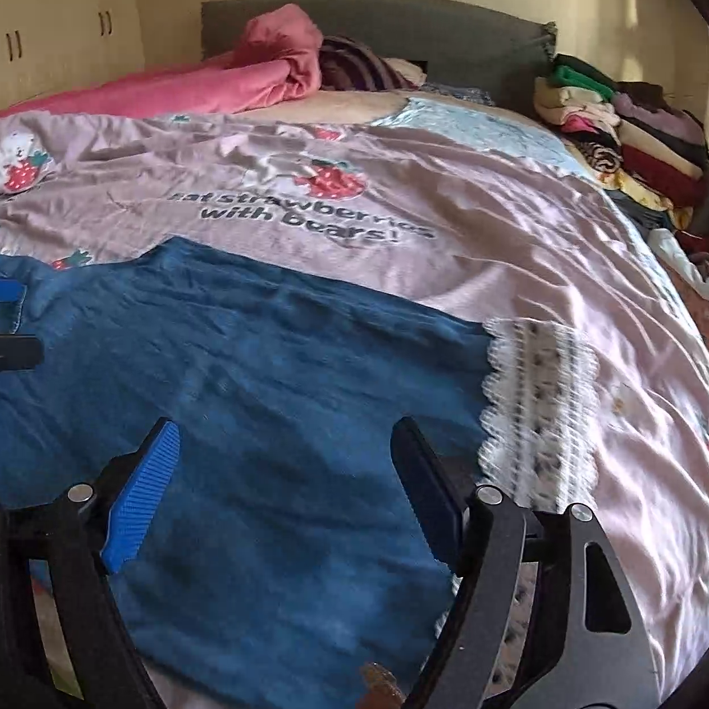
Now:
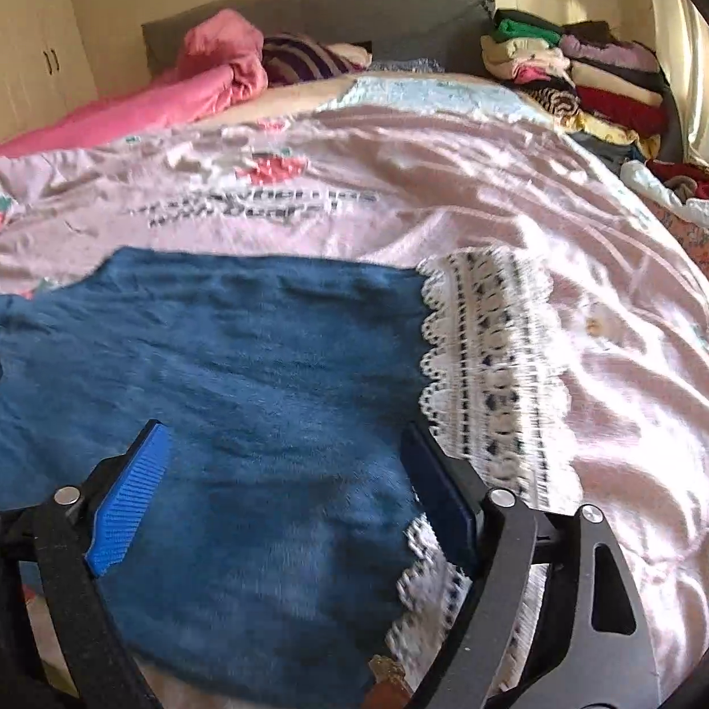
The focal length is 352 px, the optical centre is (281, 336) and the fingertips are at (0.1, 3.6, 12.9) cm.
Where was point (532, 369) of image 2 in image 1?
[574, 442]
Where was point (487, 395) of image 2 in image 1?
[536, 460]
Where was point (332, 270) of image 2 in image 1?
[402, 311]
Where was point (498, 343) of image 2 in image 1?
[549, 415]
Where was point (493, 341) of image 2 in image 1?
[545, 411]
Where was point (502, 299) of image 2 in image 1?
[557, 374]
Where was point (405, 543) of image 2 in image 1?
[449, 589]
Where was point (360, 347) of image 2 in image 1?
[424, 392]
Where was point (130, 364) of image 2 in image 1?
[184, 369]
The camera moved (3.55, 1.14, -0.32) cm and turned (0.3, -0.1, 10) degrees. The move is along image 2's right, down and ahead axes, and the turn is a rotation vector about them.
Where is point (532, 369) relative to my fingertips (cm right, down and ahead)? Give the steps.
Match in image 1: (574, 442)
Lens distortion: too large to triangulate
Estimated depth ≈ 11.8 cm
Right of the camera ≈ 10.4 cm
Down from the camera ≈ 1.3 cm
Offset = (right, down, depth) - fingertips = (10.4, 1.3, 11.8) - (0.1, 3.6, 12.9) = (10.3, -2.3, -1.1) cm
Would the fingertips close on that exact spot? no
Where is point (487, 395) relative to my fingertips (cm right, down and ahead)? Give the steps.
Match in image 1: (536, 460)
Lens distortion: too large to triangulate
Estimated depth ≈ 12.3 cm
Right of the camera ≈ 8.3 cm
Down from the camera ≈ 2.4 cm
Offset = (right, down, depth) - fingertips = (8.3, 2.4, 12.3) - (0.1, 3.6, 12.9) = (8.2, -1.2, -0.6) cm
Would the fingertips close on that exact spot? no
